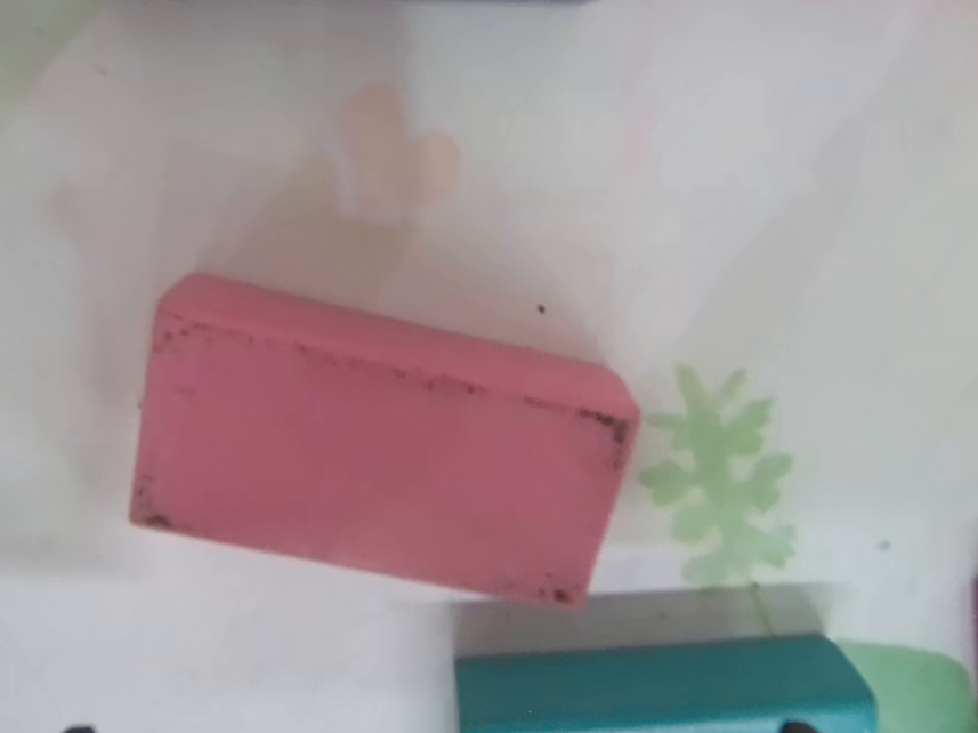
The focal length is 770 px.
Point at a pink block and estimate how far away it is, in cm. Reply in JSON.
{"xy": [350, 440], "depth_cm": 9.4}
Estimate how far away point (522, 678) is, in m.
0.117
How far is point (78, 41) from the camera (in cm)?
9.5
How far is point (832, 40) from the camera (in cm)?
9.6
